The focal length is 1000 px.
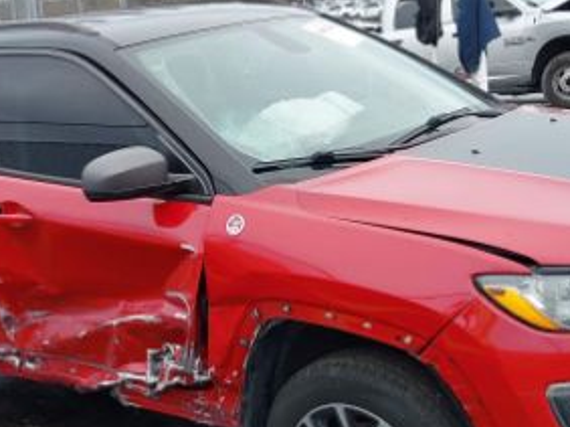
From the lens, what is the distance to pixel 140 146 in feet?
11.6

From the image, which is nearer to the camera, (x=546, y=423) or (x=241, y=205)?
(x=546, y=423)

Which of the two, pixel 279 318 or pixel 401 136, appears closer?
pixel 279 318

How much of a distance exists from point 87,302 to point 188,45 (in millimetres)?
1077

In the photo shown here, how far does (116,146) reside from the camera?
145 inches

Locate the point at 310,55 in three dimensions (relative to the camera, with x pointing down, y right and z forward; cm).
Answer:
(-65, 10, 425)

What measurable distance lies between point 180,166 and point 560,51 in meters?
11.2

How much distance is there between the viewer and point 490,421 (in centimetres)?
282

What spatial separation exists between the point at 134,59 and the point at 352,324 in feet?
4.60

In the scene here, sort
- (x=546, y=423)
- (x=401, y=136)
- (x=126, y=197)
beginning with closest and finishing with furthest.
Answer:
(x=546, y=423) → (x=126, y=197) → (x=401, y=136)

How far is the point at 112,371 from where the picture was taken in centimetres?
378

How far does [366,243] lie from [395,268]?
4.8 inches

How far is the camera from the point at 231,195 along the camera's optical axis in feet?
11.0

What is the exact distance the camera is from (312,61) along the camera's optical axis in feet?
13.8

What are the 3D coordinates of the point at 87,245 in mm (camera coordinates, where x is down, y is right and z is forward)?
(119, -729, 3686)

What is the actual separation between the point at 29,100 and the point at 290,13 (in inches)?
51.4

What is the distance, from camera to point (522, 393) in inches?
108

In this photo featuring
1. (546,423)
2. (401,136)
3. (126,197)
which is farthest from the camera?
(401,136)

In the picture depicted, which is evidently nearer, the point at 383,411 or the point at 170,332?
the point at 383,411

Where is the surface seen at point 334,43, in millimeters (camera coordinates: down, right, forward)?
(-731, 211, 4473)

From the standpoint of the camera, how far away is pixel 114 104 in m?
3.71

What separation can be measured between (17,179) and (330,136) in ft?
4.09

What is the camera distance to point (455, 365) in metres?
2.83
